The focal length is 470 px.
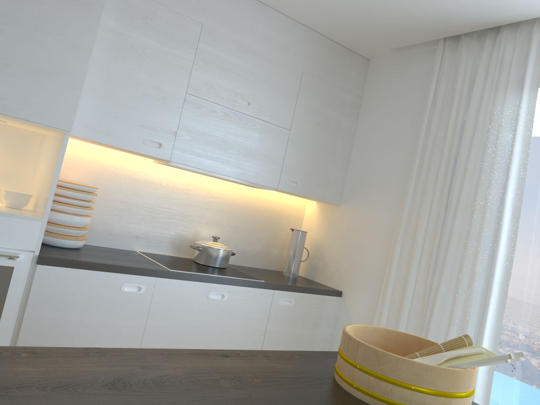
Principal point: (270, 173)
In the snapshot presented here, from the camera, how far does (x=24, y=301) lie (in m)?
2.17

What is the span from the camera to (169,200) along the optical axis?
10.4 ft

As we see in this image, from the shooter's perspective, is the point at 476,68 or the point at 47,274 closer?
the point at 47,274

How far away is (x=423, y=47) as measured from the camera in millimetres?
3212

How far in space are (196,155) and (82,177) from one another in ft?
2.31

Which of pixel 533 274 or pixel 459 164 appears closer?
pixel 533 274

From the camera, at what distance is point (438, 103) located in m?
2.94

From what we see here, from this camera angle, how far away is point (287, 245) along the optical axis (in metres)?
3.75

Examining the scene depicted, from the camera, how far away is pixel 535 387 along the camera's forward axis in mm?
2279

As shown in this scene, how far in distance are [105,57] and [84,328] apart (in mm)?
1401

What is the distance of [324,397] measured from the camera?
1164 mm

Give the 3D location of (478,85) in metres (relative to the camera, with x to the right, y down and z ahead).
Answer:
(1.22, -0.51, 2.73)

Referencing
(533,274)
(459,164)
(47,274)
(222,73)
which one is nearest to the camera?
(47,274)

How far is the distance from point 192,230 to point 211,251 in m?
0.29

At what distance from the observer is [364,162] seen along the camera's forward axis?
342 cm

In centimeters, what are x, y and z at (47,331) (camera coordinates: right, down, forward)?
(-105, 75, 222)

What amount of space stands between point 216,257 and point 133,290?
71cm

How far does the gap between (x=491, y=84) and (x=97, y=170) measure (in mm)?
2387

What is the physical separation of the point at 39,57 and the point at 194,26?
0.95 m

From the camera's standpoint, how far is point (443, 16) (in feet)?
8.89

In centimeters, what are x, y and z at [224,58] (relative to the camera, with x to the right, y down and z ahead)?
(-28, -71, 291)

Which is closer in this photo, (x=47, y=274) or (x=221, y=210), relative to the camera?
(x=47, y=274)

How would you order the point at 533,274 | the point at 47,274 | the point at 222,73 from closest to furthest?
the point at 47,274 → the point at 533,274 → the point at 222,73
